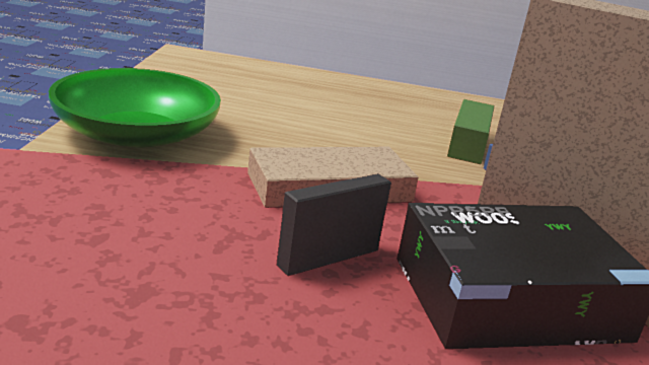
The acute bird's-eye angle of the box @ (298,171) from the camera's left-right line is 18 deg.
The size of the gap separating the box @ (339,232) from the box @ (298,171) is 0.04 meters.
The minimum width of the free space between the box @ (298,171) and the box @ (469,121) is 0.06 meters.
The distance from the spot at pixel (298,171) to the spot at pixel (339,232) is 0.07 meters.
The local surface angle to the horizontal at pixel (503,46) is 90 deg.
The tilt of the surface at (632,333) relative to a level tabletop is 90 deg.
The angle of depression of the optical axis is 26 deg.
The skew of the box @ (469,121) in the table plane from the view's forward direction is 13 deg.
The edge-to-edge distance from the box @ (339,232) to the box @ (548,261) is 0.01 meters.
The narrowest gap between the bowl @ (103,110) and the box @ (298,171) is 0.04 meters.
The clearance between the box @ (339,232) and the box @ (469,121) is 0.15 meters.
